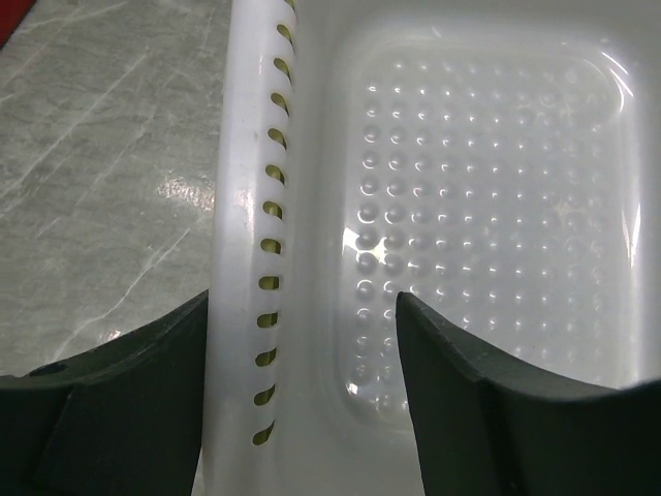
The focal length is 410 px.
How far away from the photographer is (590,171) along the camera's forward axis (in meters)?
0.263

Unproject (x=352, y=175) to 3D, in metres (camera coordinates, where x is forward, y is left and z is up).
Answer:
(0.256, -0.015, 0.048)

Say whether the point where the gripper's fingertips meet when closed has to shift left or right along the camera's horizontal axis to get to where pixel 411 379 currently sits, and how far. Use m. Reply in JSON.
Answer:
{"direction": "right", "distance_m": 0.031}

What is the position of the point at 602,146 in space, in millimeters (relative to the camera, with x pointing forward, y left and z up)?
(267, -183, 70)

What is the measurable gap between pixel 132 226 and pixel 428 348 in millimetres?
247

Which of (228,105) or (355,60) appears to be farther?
(355,60)

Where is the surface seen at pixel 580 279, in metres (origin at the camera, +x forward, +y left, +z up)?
(0.253, -0.159, -0.018)

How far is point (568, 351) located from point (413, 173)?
145 millimetres

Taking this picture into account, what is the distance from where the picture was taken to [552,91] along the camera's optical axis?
27.0 centimetres

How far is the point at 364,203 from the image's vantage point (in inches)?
10.02

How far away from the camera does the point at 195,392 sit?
0.113 metres

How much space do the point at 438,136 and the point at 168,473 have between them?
23.7 cm

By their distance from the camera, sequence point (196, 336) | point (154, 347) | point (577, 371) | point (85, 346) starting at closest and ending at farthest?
point (154, 347) → point (196, 336) → point (577, 371) → point (85, 346)

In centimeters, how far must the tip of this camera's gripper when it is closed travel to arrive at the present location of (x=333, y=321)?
9.6

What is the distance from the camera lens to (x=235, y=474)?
12.1cm

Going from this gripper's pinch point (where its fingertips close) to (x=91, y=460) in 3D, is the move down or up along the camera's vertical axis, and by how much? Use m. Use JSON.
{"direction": "down", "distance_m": 0.017}

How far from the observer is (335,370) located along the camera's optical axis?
0.776 ft

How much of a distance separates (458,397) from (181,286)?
24.6 cm

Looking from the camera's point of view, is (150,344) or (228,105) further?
(228,105)

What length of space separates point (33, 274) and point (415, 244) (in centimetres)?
25.7

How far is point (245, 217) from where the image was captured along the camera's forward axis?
0.126 m

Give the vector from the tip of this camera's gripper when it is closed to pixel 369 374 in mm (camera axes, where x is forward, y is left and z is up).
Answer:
(93, -30, -56)

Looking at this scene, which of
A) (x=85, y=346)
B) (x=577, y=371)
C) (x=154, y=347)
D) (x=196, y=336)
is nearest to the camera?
(x=154, y=347)

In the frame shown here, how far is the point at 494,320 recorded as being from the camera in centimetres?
24.5

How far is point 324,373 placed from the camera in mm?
232

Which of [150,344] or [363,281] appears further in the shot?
[363,281]

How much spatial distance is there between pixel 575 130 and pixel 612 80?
4.8 centimetres
